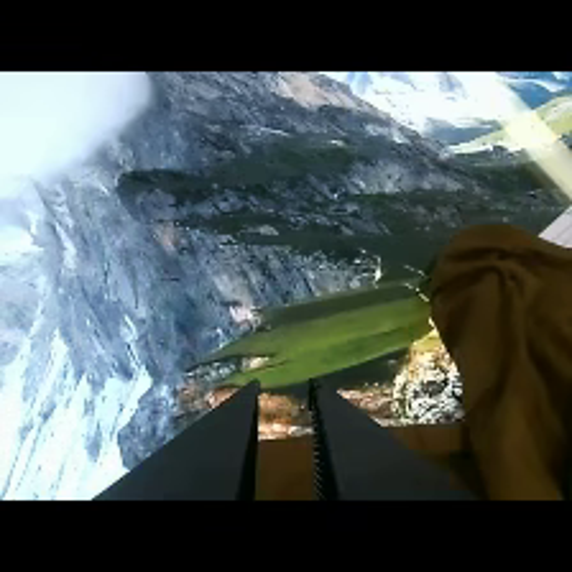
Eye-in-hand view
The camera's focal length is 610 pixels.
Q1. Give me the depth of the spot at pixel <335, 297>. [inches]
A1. I'd estimate 20.1 in.

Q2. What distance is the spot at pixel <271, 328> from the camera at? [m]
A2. 0.501 m, roughly.

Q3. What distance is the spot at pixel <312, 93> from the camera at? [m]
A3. The spot at pixel <312, 93> sits about 0.574 m away.

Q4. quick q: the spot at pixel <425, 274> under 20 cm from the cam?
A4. Nope

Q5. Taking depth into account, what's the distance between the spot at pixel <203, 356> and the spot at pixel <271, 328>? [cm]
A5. Estimated: 6.0 cm.

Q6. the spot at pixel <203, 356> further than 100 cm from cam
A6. Nope

